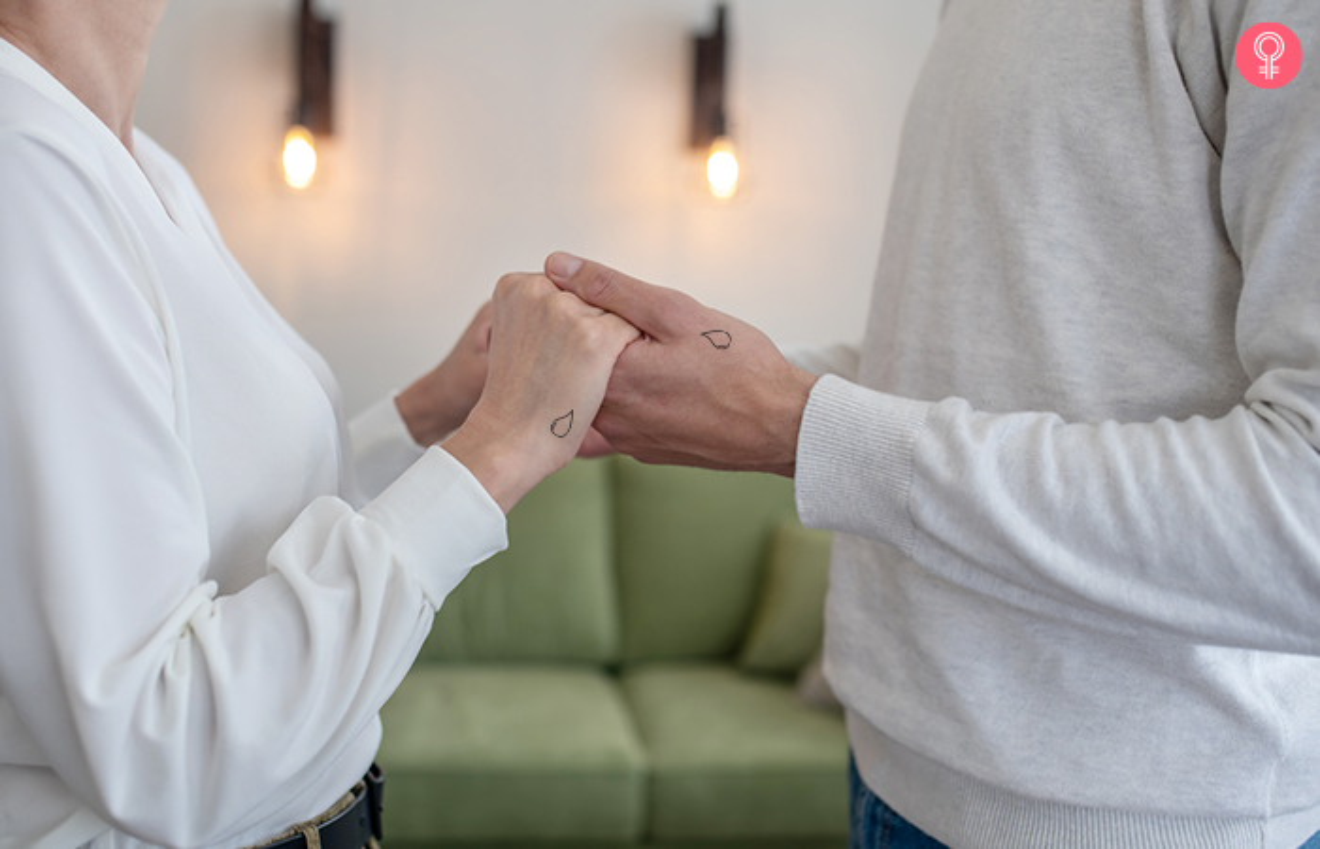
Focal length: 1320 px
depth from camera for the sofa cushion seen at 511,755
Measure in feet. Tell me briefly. The distance from the camera to the sofa cushion seen at 511,755 is 9.0 feet.
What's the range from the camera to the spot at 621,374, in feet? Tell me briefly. The distance from the camera to the spot at 621,374 is 4.1 feet.
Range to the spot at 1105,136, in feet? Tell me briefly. From where the picture was taken, the spot at 1105,136 is about 3.9 feet away.
